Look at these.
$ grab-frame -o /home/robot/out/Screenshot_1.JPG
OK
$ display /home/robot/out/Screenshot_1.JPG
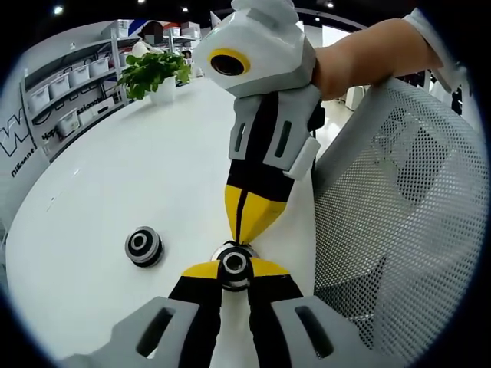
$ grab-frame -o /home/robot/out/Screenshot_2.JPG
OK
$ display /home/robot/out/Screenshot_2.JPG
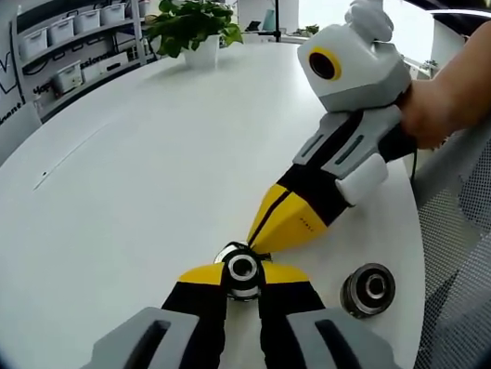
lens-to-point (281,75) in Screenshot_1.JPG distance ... 3.2 inches
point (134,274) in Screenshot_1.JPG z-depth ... 4.9 inches
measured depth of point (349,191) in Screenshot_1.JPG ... 6.5 inches
